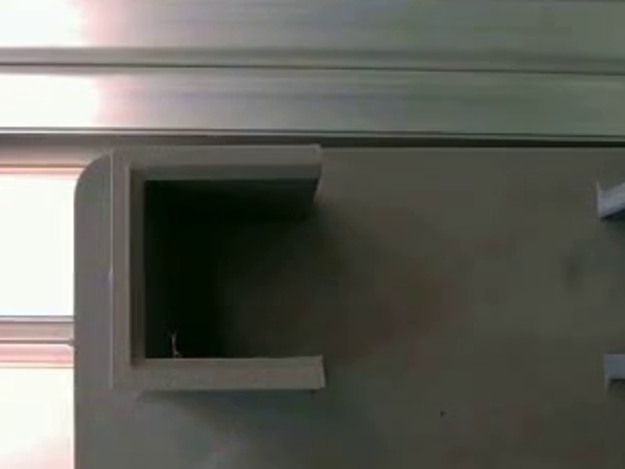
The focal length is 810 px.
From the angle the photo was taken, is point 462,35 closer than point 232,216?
No

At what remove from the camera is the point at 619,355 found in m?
0.162

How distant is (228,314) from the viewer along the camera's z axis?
163mm

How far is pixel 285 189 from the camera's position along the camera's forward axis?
14.1cm

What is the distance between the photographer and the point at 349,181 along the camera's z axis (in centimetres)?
16.9

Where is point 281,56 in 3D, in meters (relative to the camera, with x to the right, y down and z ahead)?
(-0.007, -0.038, 0.179)

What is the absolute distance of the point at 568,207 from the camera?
6.74 inches

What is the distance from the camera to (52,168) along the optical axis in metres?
0.174

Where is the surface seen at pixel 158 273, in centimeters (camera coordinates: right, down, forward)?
(-2.7, 0.7, 14.2)

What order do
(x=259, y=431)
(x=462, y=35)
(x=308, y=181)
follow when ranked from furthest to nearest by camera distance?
(x=462, y=35), (x=259, y=431), (x=308, y=181)

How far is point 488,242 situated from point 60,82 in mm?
97

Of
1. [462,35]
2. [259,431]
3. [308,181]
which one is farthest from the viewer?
[462,35]

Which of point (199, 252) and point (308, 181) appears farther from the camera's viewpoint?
point (199, 252)

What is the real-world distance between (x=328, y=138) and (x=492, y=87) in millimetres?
37

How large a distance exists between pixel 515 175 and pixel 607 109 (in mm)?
28

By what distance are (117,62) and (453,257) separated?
83 millimetres

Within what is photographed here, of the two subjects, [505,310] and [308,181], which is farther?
[505,310]

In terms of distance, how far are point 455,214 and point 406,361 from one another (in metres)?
0.032

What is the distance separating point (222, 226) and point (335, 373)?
38 mm

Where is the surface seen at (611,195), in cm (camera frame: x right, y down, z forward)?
(6.0, -0.8, 16.7)

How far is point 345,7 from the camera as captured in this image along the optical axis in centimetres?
18.1

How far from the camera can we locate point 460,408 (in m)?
0.163

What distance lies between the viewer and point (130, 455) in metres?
0.157
